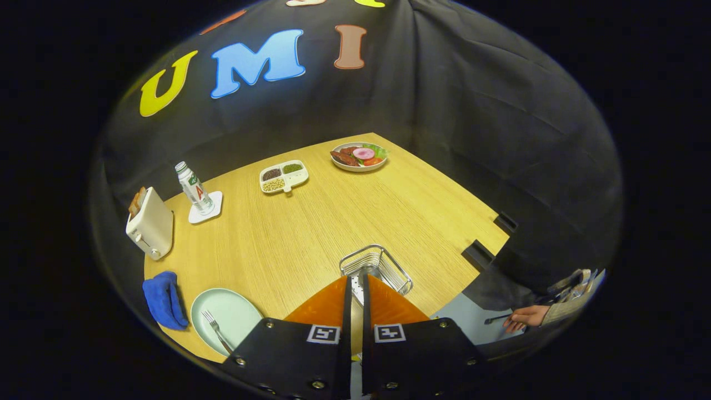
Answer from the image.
I need the depth offset of the spot at (387, 176) relative to the spot at (429, 241), please. [meters]
=> 0.181 meters.
Figure out whether the spot at (340, 179) or the spot at (235, 220) is nearer the camera.
=> The spot at (235, 220).
depth from camera for the spot at (394, 104)
[meters]
=> 0.706 meters.
